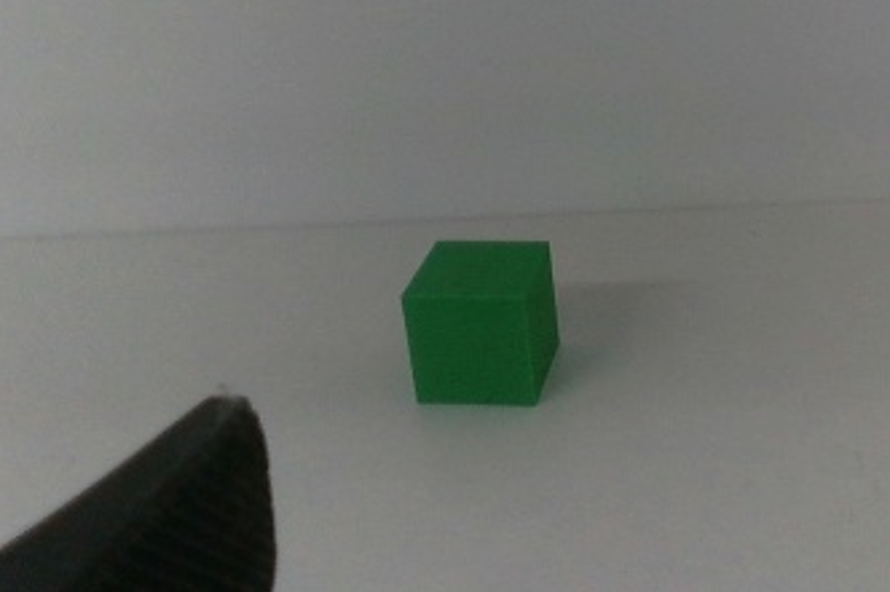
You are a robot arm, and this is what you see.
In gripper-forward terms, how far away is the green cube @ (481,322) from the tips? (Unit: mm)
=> 328
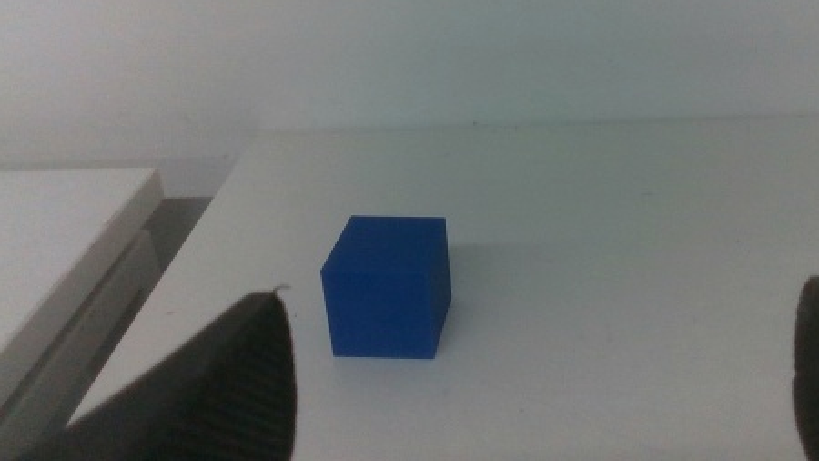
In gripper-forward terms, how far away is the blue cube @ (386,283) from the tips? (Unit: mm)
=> 232
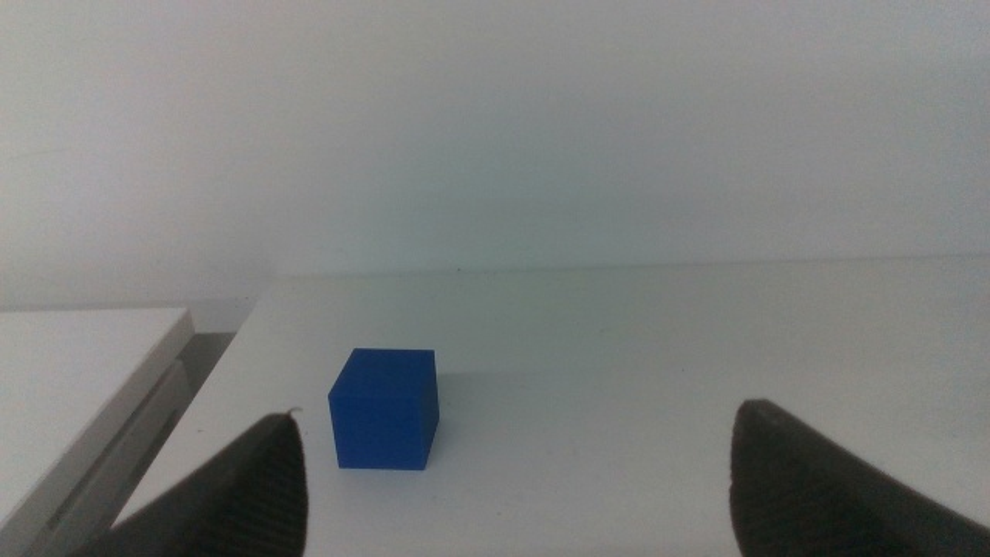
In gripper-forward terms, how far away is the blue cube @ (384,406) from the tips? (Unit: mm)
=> 232
